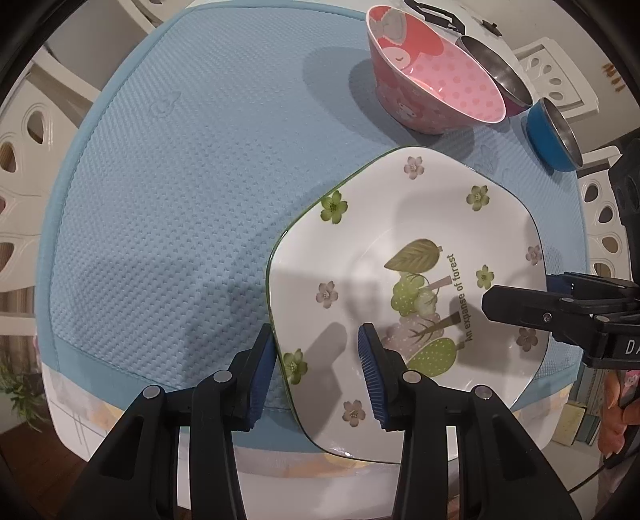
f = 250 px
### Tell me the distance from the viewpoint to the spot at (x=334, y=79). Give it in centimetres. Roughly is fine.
17

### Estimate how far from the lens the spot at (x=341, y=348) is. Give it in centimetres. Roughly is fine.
12

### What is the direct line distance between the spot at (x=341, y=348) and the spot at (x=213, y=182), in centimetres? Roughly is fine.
13

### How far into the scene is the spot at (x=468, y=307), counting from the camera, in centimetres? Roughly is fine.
13

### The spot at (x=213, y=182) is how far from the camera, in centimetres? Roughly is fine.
14

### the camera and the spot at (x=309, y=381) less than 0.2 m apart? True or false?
true

